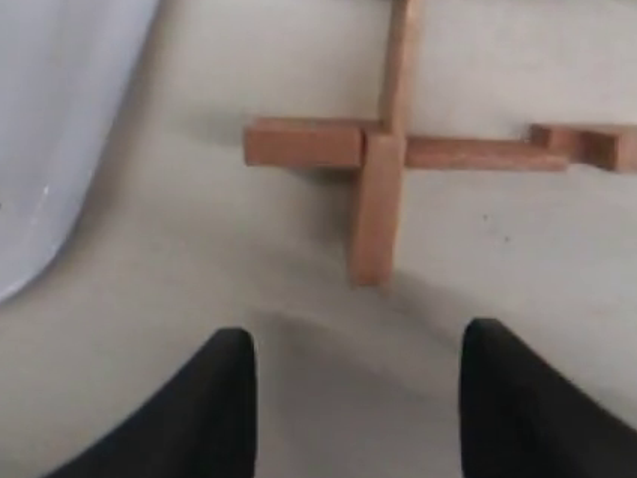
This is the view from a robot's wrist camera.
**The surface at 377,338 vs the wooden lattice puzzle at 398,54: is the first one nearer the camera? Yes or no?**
no

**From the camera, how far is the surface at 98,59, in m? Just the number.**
0.129

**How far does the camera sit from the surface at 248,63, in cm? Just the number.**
13.4

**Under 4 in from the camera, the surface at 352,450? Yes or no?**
no

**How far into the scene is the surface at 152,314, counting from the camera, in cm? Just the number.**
14.4

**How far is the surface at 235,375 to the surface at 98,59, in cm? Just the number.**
6.3

